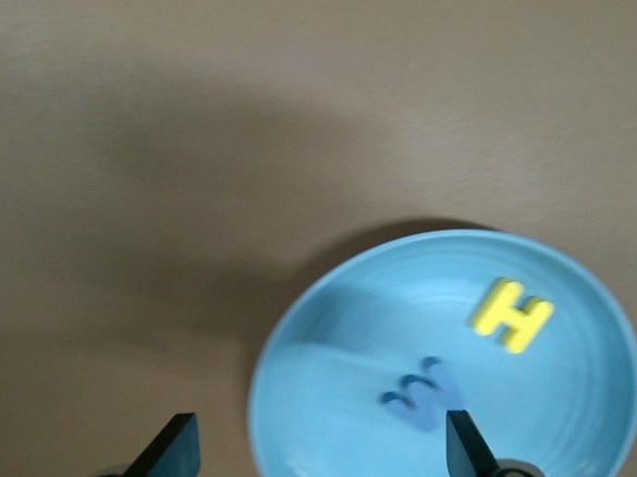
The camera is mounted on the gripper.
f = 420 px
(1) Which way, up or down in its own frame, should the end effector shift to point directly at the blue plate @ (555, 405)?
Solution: down
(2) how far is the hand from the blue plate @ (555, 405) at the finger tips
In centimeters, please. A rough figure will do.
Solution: 15
